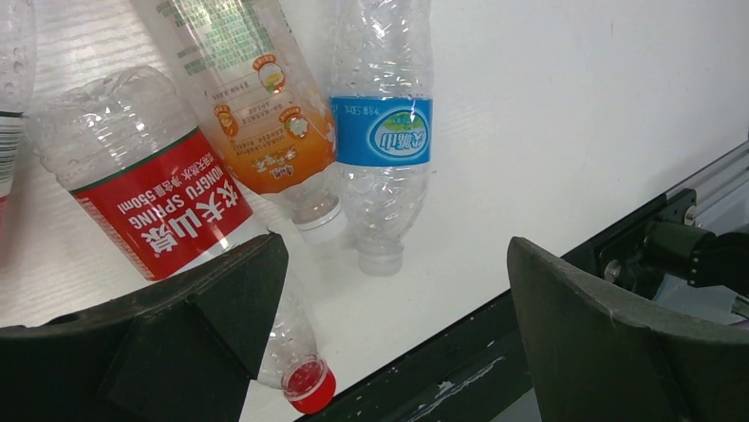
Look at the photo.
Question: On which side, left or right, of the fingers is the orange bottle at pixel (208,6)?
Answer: That's left.

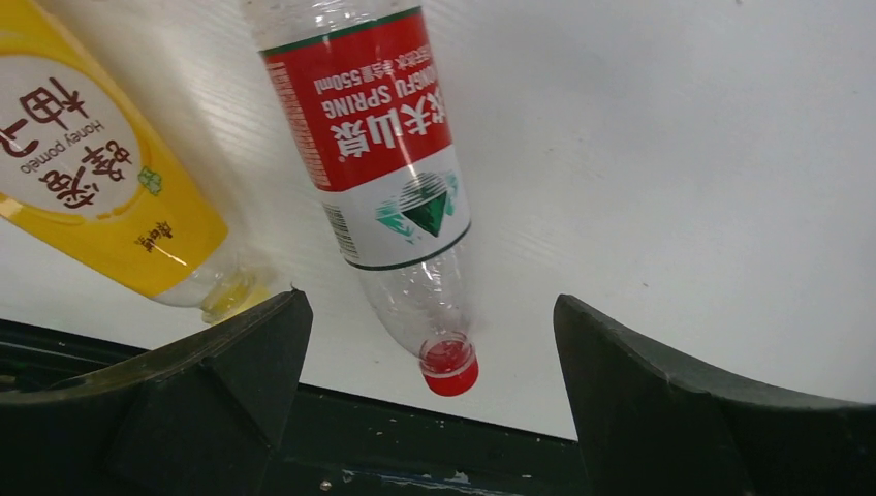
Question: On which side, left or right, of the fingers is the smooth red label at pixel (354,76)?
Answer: That's left.

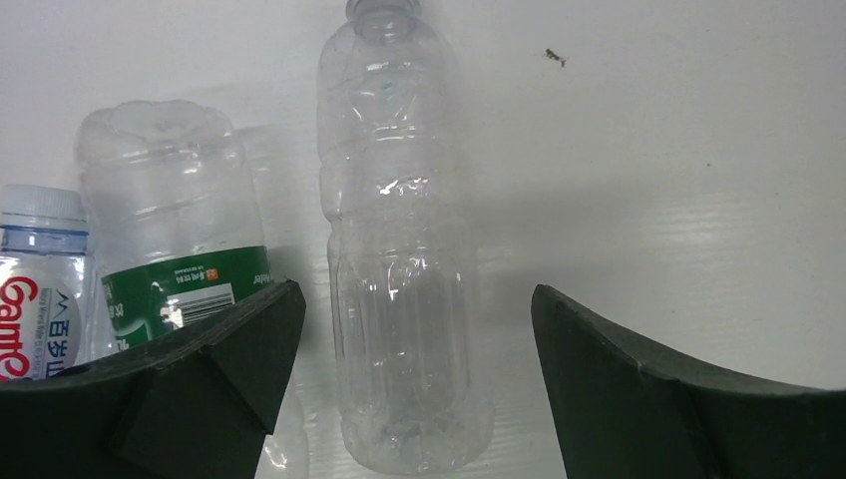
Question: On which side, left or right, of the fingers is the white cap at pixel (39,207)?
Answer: That's left.

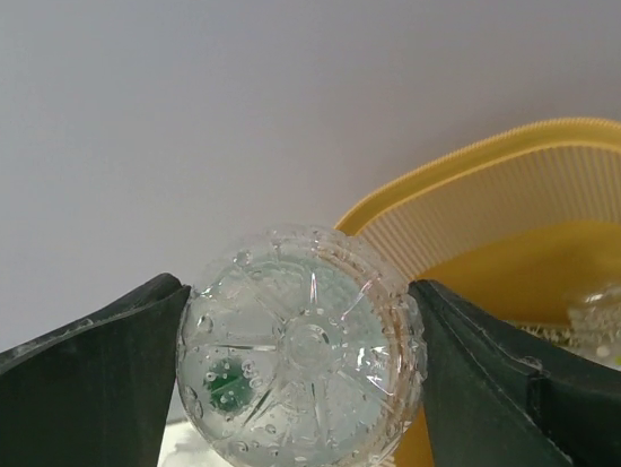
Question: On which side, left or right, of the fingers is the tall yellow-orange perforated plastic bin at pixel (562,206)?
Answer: That's right.

